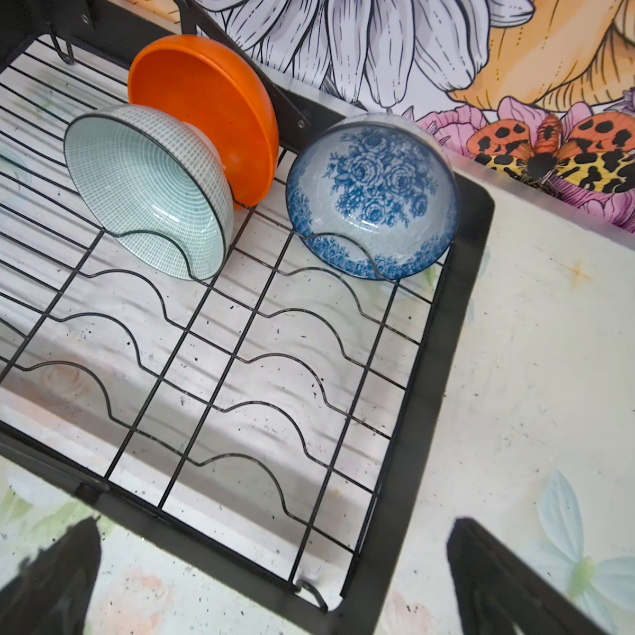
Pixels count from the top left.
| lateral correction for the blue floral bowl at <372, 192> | right |
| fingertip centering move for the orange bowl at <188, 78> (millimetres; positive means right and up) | [-53, +124] |
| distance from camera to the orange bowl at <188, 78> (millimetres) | 231 |
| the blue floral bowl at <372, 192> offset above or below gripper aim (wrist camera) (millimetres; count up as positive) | +56 |
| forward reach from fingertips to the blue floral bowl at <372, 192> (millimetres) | 237 |
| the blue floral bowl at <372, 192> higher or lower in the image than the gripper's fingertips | higher |
